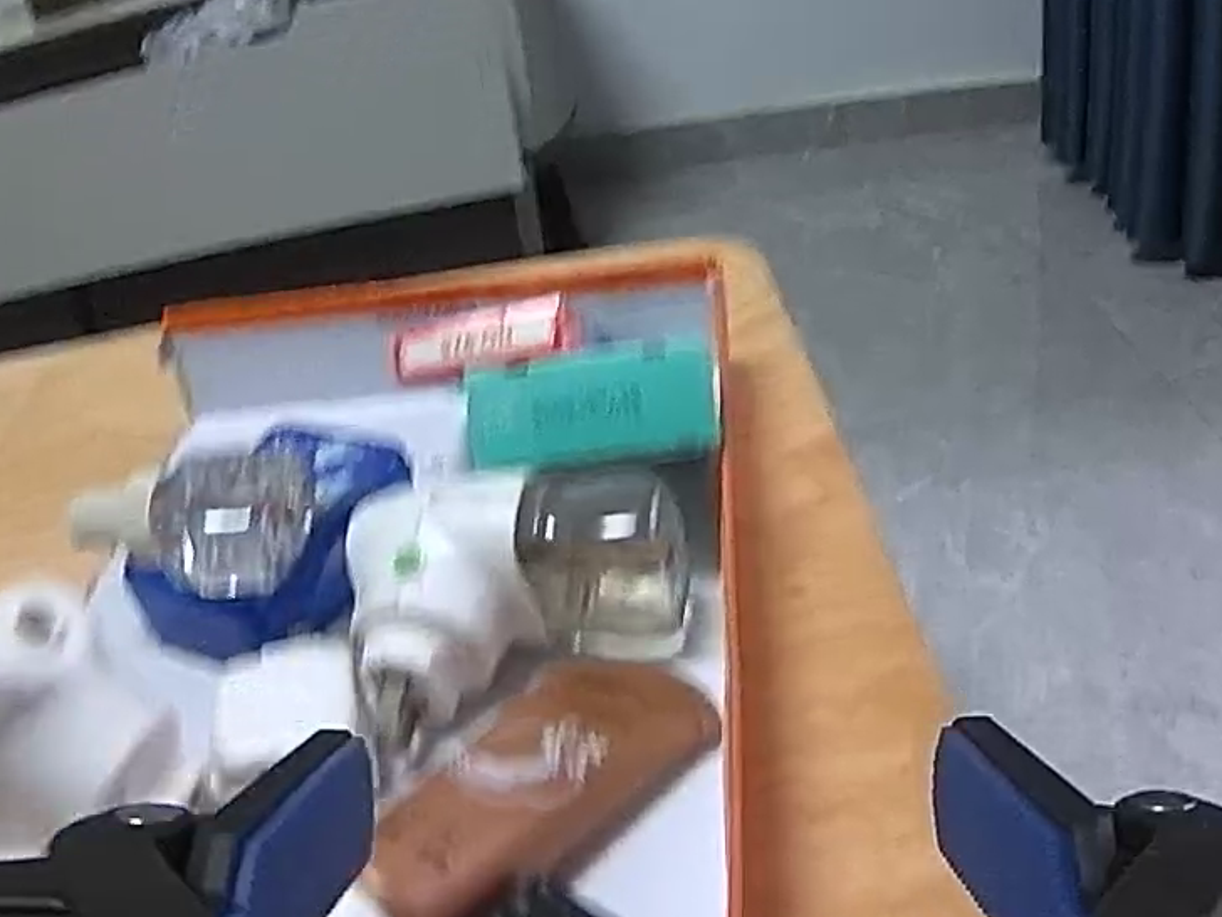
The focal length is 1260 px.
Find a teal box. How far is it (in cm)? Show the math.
Pixel: (648, 395)
Endpoints: (465, 414), (718, 396)
Size in the image = √((718 − 465)² + (414 − 396)²) = 254 px
Physical size ≈ 7.1 cm
Distance from the camera = focal length × physical size / size in the image = 1260 × 7.1 / 254 = 35.2 cm
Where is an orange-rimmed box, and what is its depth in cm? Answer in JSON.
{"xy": [286, 356], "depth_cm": 49.2}
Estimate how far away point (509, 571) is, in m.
0.338
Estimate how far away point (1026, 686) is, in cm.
86.3
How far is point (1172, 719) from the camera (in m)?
0.816
